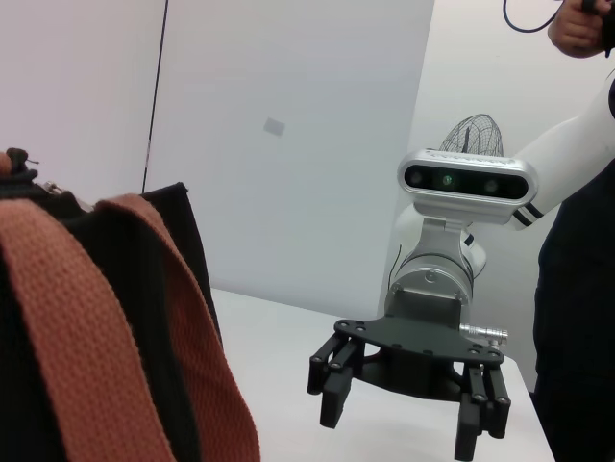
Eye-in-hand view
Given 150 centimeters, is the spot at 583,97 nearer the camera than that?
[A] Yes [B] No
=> [B]
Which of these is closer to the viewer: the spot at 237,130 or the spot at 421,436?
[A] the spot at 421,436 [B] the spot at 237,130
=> [A]
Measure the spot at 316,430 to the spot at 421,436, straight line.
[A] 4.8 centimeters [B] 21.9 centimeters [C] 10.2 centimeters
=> [C]
